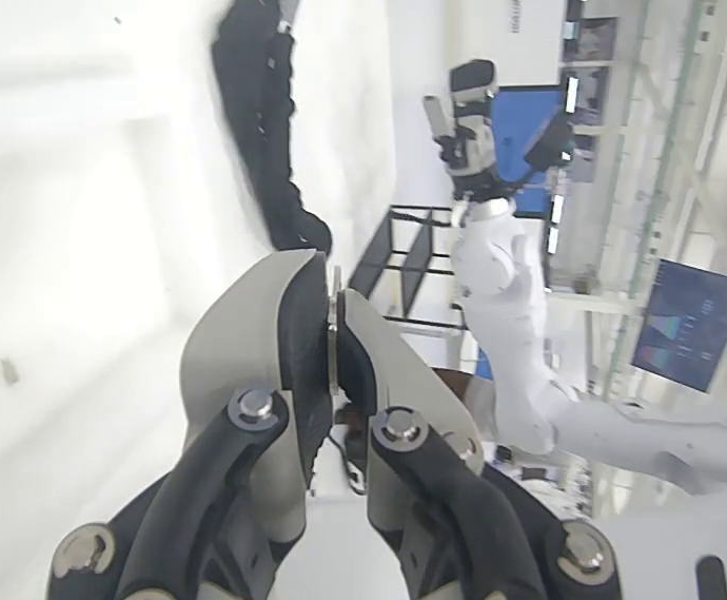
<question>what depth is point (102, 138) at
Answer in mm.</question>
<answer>237 millimeters</answer>
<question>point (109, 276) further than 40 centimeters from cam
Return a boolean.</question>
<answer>false</answer>
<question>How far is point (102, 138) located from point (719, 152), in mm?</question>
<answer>6251 millimeters</answer>
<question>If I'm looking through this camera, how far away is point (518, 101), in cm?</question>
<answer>386.7 centimeters</answer>
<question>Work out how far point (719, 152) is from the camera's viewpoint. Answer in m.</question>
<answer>5.101 meters</answer>
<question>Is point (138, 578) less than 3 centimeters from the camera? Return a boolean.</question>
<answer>false</answer>
